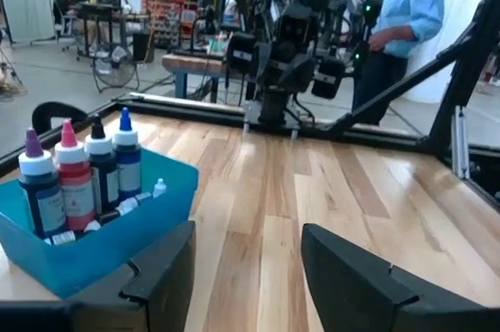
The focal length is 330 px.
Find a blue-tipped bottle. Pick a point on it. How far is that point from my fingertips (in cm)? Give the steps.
Where the fingertips would meet: pixel (256, 240), depth ≈ 11.0 cm
Blue-tipped bottle: pixel (126, 145), depth ≈ 38.0 cm
Forward = object depth − fingertip depth = 38.0 − 11.0 = 27.0 cm
Right of the fingertips ≈ -12.7 cm
Down from the fingertips ≈ -6.4 cm
Total distance = √(forward² + right² + down²) = √(27.0² + (-12.7)² + (-6.4)²) = 30.5 cm
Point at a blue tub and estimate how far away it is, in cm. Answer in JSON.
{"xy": [66, 266], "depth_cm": 25.2}
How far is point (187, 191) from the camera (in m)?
0.366
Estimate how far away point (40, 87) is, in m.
4.046
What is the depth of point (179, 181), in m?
0.396
